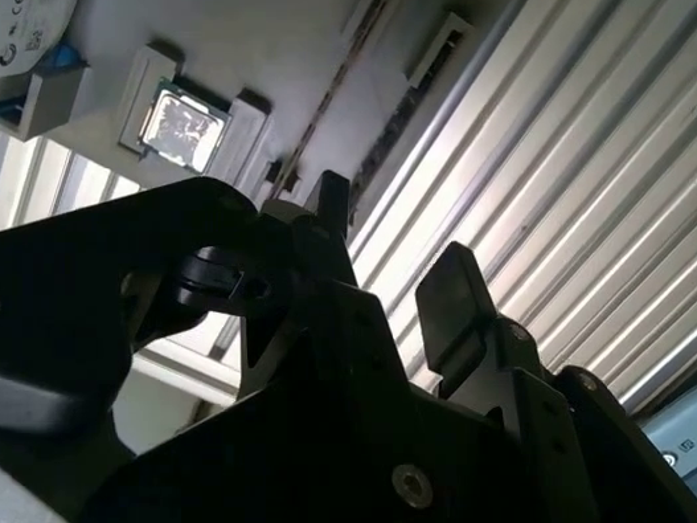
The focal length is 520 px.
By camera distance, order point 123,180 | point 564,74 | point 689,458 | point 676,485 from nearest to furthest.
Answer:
point 676,485
point 564,74
point 123,180
point 689,458

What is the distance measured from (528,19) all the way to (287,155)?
5.31 inches

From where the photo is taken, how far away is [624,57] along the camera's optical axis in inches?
9.80

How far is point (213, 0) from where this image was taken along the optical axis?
238 mm

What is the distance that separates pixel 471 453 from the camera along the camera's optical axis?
0.267 feet

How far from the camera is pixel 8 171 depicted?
29.3 cm

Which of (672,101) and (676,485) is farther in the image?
(672,101)

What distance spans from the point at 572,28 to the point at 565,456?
229 mm

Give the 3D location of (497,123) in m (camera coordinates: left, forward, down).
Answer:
(-0.078, 0.268, -0.072)

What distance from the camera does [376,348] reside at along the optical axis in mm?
84

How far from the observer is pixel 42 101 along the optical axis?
0.768 ft

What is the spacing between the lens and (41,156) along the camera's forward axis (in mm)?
288

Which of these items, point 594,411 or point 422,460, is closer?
point 422,460

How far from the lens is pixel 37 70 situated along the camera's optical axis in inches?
9.04

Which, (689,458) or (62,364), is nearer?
(62,364)

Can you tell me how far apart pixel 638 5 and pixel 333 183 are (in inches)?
7.81

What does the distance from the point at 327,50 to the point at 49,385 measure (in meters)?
0.22

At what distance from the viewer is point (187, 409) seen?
1.253 ft

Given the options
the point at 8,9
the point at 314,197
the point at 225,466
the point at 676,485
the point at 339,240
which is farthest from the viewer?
the point at 8,9

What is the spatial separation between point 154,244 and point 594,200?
26.1 cm

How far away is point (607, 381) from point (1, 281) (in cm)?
36.2

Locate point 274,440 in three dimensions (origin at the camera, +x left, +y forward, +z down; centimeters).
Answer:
(1.0, 7.1, 2.4)

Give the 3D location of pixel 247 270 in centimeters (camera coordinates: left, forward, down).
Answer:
(1.9, 10.1, 0.2)
